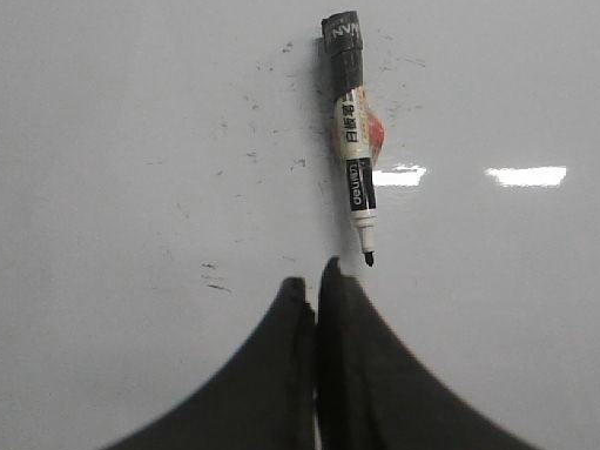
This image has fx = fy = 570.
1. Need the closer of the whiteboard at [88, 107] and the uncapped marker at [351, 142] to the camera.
the uncapped marker
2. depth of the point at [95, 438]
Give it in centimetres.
~35.2 centimetres
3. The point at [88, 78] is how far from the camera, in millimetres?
~351 millimetres
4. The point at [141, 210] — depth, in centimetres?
~34.8 centimetres
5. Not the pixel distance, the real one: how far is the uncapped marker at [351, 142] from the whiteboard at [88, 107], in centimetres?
~16.6 centimetres
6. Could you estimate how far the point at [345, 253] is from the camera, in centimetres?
~33.9 centimetres
